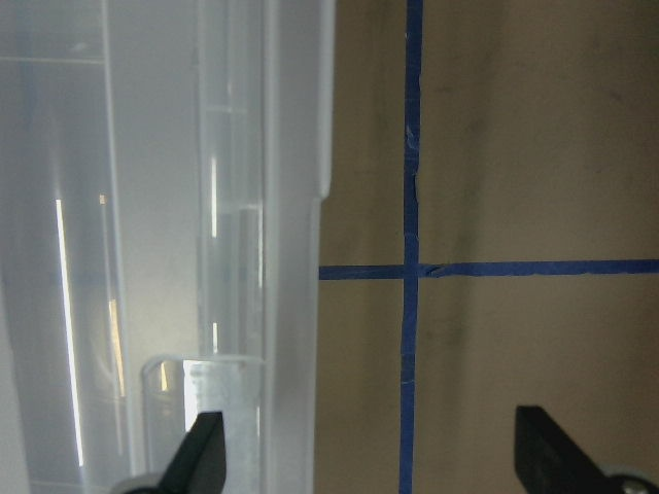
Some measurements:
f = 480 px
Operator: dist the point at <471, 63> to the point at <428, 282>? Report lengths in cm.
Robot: 14.4
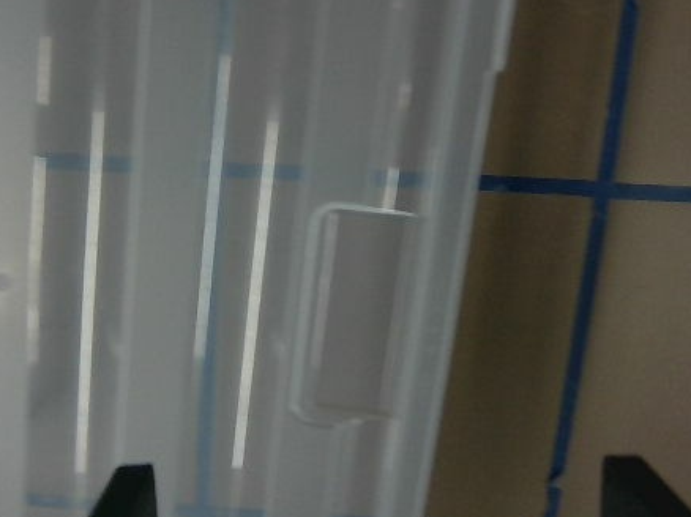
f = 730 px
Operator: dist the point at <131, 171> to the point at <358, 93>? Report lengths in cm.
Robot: 14.3
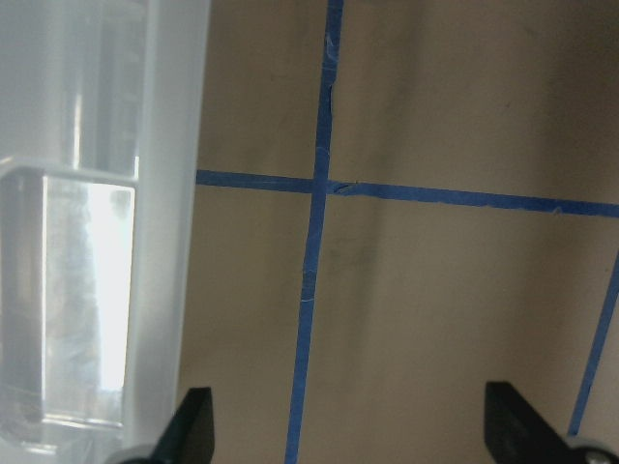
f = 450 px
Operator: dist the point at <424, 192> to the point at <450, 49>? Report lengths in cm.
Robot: 9.5
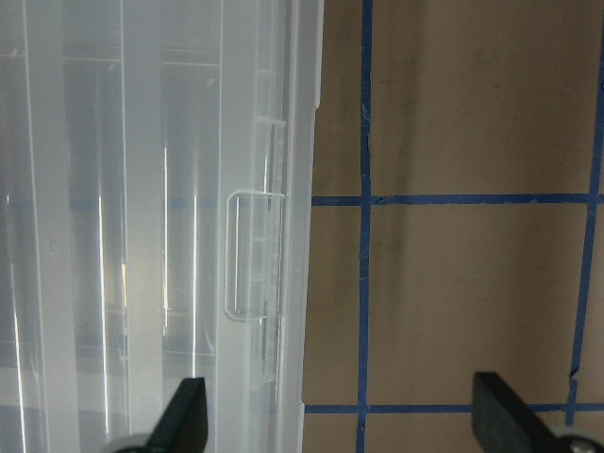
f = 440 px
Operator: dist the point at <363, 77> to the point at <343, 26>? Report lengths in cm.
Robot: 5.2
